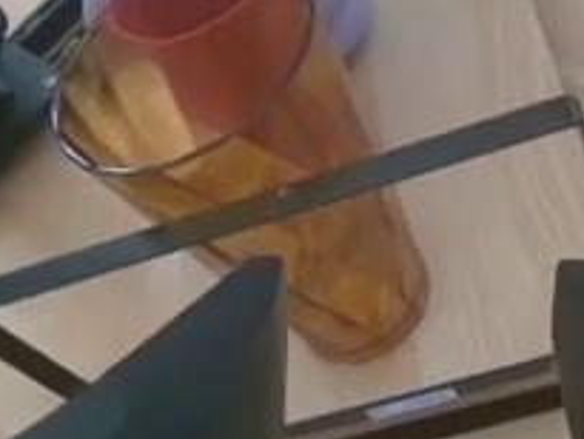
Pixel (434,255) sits 399mm from the camera.
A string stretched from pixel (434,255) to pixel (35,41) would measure 403mm.
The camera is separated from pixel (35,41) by 681mm.
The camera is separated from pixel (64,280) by 288mm.
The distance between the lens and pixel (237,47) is 345mm.
